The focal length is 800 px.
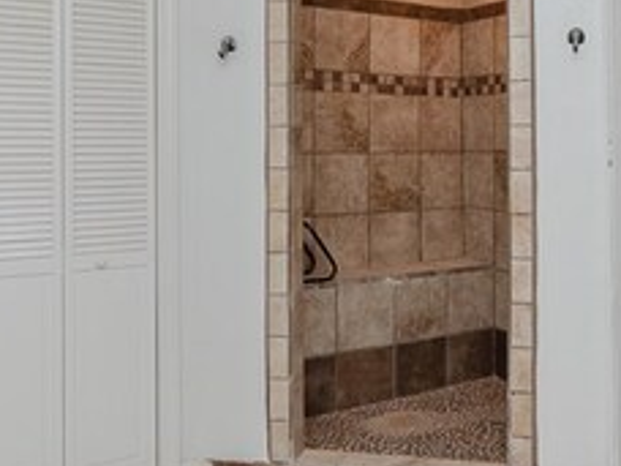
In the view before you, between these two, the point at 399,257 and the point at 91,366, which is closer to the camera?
the point at 91,366

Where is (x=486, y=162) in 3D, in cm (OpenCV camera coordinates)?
(98, -40, 432)

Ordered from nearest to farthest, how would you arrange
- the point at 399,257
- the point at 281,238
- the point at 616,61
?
the point at 616,61, the point at 281,238, the point at 399,257

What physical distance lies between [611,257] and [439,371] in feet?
5.51

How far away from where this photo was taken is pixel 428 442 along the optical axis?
11.0ft

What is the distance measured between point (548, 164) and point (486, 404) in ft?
5.08

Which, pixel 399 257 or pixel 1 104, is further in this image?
pixel 399 257

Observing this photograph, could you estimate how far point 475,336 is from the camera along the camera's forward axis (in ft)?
13.6

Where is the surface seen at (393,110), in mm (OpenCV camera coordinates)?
(463, -668, 4267)

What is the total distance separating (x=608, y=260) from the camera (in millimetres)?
2544

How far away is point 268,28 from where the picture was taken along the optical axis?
113 inches

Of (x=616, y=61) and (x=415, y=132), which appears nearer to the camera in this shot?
(x=616, y=61)

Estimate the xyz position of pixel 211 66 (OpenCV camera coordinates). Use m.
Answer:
(-0.34, -0.61, 2.95)

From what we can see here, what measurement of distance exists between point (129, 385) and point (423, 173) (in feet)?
6.58

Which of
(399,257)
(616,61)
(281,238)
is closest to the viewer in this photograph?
(616,61)

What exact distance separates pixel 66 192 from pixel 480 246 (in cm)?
230

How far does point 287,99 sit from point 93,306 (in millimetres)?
962

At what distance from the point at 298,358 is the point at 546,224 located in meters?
1.04

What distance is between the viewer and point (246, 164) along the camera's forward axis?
296 cm

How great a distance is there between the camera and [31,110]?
9.16 ft

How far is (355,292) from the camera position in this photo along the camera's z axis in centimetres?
391

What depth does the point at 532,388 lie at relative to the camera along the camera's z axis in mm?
2712

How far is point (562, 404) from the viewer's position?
268 cm
